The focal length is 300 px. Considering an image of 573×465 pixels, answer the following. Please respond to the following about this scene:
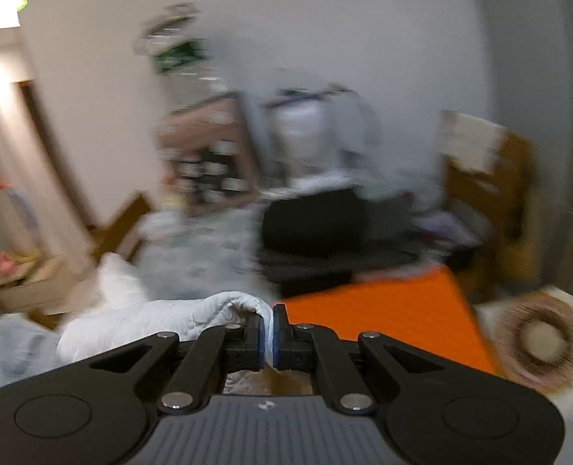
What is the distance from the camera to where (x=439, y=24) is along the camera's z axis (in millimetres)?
852

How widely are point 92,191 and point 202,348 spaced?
1.44 m

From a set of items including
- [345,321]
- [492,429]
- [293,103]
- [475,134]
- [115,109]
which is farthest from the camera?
[115,109]

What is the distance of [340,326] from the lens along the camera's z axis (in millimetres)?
487

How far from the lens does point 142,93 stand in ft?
3.26

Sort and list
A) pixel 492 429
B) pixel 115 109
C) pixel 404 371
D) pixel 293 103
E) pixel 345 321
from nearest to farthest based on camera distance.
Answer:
pixel 492 429 < pixel 404 371 < pixel 345 321 < pixel 293 103 < pixel 115 109

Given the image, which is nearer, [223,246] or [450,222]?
[223,246]

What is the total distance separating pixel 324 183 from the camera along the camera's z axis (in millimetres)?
811

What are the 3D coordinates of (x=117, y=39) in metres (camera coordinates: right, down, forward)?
(-0.633, -0.752, 0.867)

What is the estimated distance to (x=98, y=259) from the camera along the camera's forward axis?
79.6 cm

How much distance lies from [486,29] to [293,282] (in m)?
1.26

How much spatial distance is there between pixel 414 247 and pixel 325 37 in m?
0.81

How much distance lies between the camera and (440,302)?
18.15 inches

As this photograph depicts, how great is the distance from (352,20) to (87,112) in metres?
1.10

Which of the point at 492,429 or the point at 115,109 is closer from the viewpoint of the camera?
the point at 492,429

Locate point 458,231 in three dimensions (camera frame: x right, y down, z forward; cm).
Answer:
(61.8, -0.7, 97.1)

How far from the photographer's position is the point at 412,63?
3.087 ft

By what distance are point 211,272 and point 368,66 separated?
87.4cm

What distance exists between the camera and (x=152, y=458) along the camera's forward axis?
1.43 inches

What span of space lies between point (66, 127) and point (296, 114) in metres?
1.06

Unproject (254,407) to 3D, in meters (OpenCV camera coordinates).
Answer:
(-0.006, 0.035, 0.054)

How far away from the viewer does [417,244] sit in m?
0.51

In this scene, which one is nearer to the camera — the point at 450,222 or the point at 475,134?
the point at 475,134
